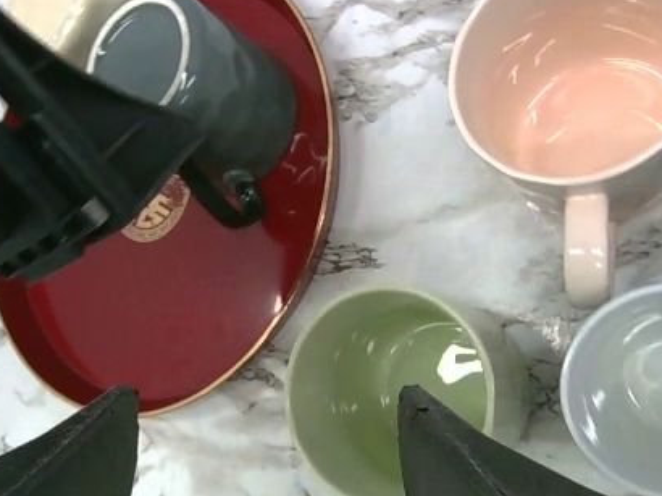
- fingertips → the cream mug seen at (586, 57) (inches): 9
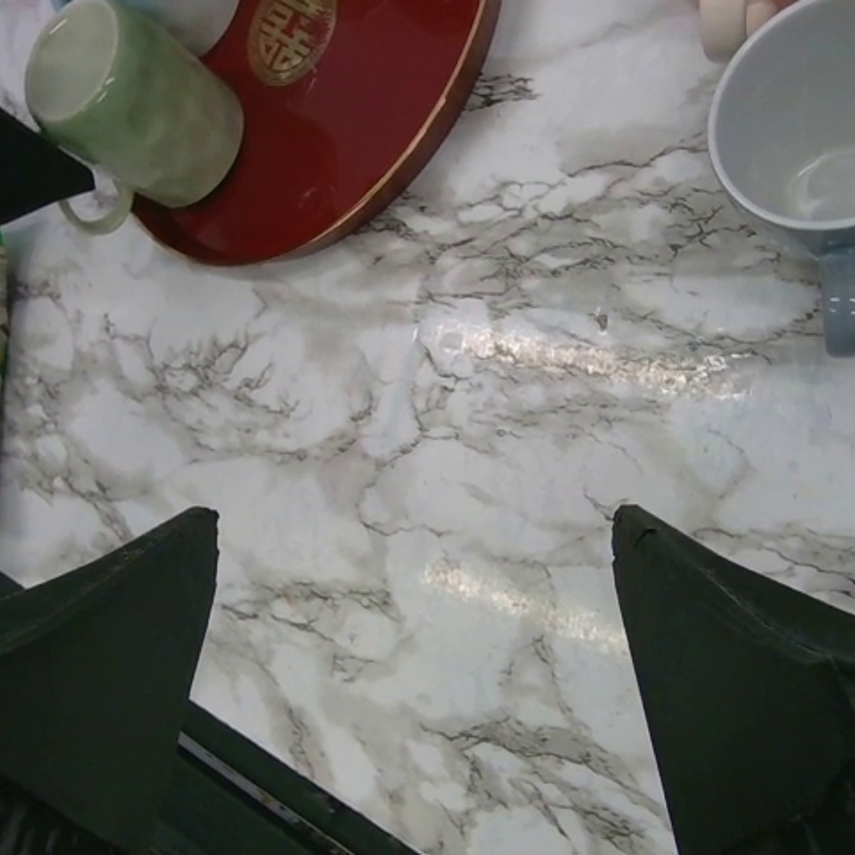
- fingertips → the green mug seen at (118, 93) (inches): 13
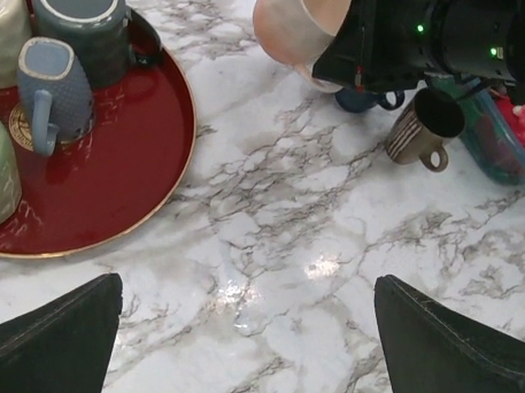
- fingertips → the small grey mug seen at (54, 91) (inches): 13
